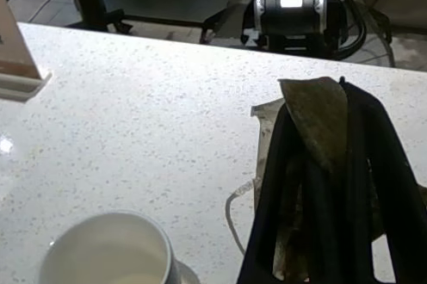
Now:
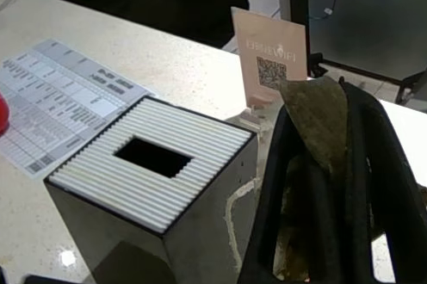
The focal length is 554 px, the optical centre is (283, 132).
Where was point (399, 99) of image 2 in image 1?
[202, 40]
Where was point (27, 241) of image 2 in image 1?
out of view
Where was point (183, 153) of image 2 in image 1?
out of view
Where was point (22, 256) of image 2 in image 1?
out of view
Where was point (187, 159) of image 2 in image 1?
out of view
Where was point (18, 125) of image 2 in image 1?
out of view
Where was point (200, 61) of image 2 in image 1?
out of view
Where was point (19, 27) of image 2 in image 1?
out of view
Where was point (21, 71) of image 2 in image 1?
out of view
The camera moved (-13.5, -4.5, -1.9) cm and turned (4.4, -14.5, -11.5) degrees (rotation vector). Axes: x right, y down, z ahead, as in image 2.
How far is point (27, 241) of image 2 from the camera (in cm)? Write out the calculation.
In image 1: out of view, so can't triangulate
Estimated depth ~ 62.7 cm
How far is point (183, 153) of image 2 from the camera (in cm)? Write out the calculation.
In image 1: out of view, so can't triangulate
Estimated depth ~ 48.6 cm
